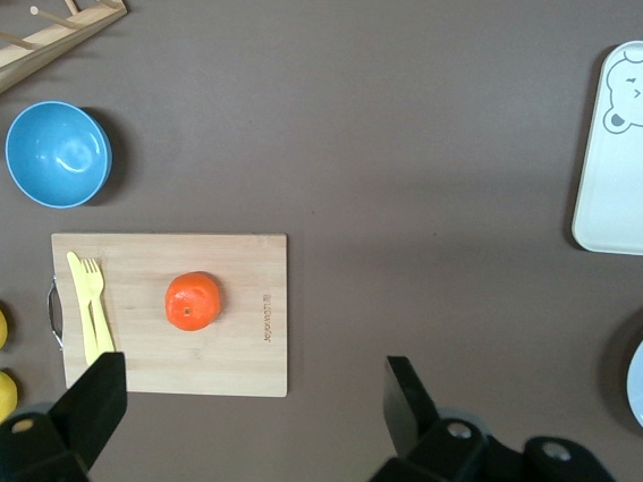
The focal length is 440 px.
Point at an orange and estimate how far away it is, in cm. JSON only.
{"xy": [193, 292], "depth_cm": 56.4}
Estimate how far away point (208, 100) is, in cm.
58.4
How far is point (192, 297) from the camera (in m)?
0.562
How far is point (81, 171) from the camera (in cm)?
59.8
